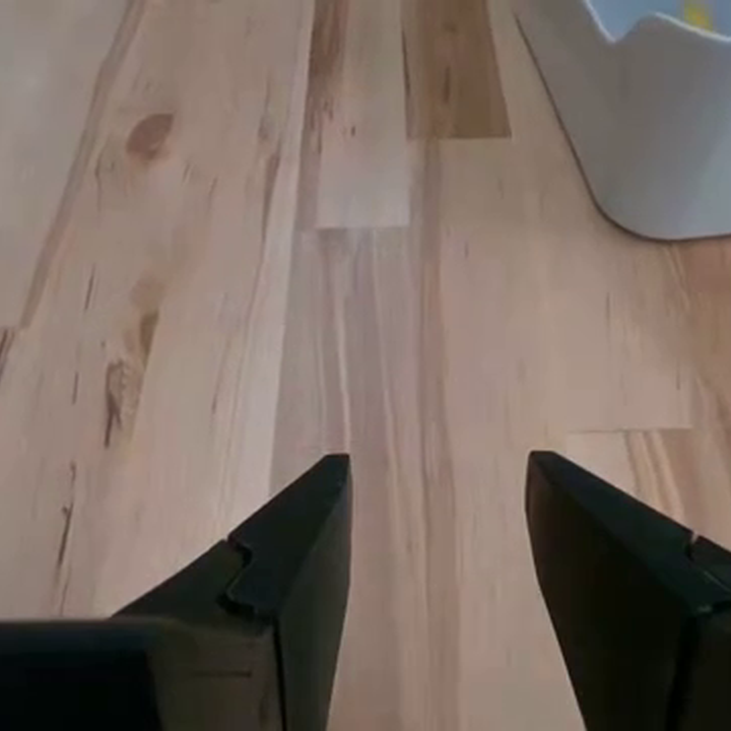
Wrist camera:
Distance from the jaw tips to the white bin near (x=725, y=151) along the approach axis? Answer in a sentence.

The forward offset of the white bin near (x=725, y=151) from the gripper's fingertips along the gripper's pointing direction is 11.4 centimetres.

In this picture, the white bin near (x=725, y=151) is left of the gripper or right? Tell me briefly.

The white bin near (x=725, y=151) lies to the gripper's right.

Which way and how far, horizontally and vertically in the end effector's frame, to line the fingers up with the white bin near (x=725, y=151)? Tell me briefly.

Shift 9.3 centimetres right and 4.8 centimetres up.

